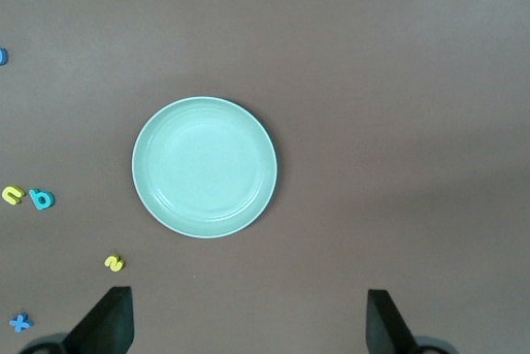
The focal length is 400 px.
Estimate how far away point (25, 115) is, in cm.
55.7
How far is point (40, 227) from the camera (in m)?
0.59
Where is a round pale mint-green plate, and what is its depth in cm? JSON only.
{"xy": [205, 162], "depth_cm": 56.6}
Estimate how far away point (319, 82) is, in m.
0.55
